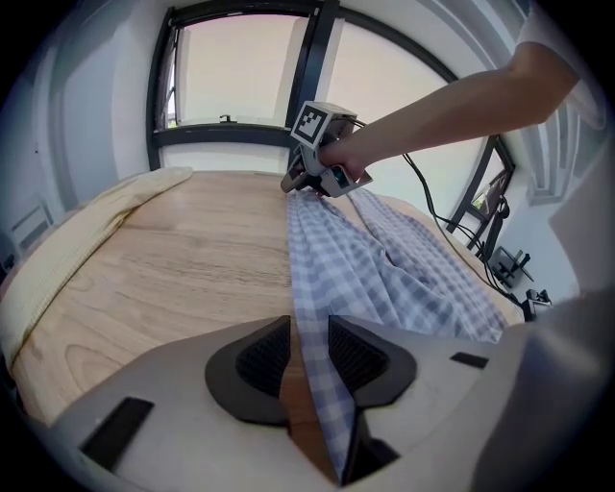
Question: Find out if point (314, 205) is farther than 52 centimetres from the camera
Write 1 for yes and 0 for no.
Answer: 0

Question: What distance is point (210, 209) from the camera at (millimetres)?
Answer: 224

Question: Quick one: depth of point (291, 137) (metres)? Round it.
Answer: 0.65

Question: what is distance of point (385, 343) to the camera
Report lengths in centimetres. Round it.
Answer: 6

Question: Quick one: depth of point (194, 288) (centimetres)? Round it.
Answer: 11

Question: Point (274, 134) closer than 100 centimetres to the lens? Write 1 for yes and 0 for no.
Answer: 1

